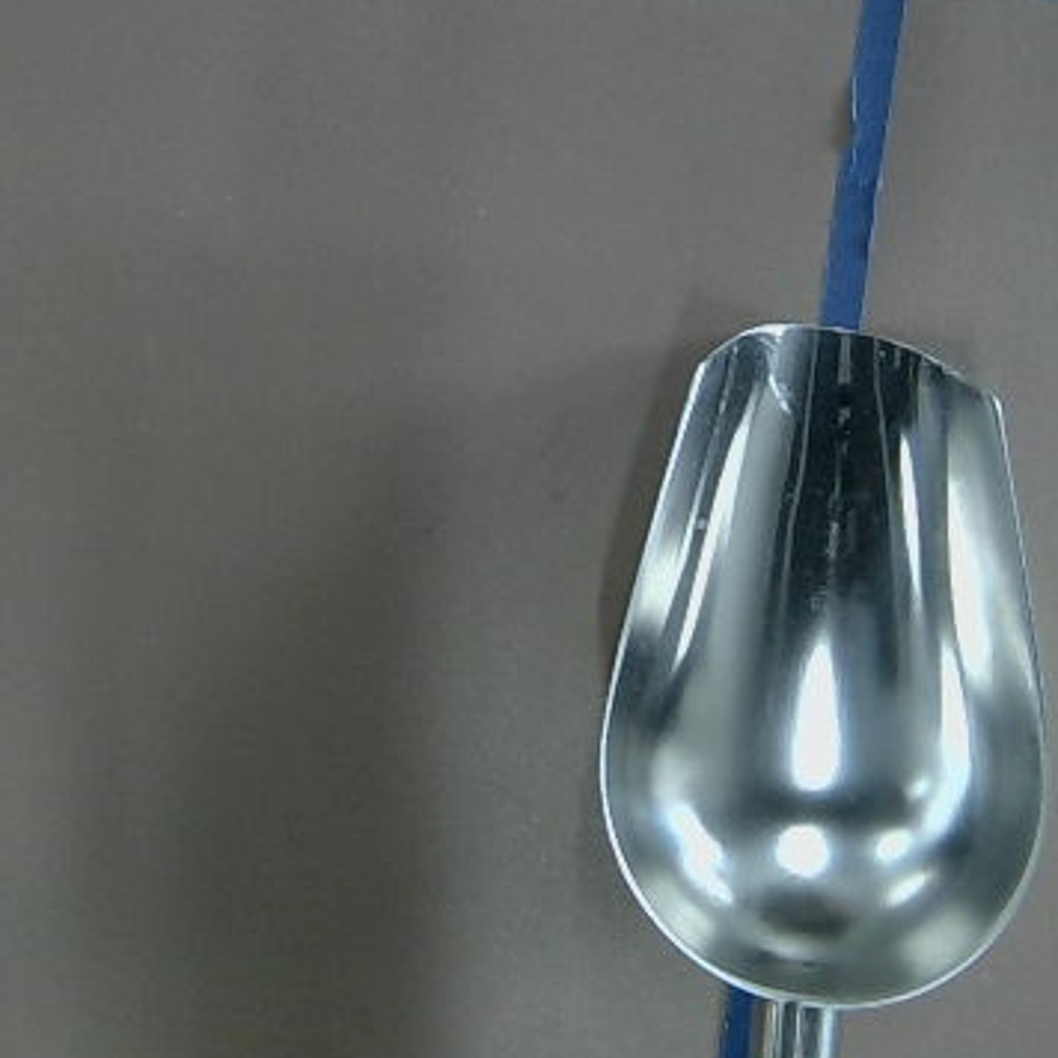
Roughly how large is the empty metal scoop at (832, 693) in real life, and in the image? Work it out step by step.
True span ≈ 15.2 cm
Edge pixels: (793, 1009), (877, 340)
Span in the image = √((877 − 793)² + (1009 − 340)²) = 674 px
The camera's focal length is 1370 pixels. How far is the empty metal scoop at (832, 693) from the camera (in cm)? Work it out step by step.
Distance = focal length × true span ÷ span in the image = 1370 × 15.2 ÷ 674 = 30.9 cm
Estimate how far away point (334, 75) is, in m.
0.338
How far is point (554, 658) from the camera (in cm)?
34.0
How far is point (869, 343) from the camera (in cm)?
32.4
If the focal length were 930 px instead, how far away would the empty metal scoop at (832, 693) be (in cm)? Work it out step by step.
Distance = focal length × true span ÷ span in the image = 930 × 15.2 ÷ 674 = 21.0 cm
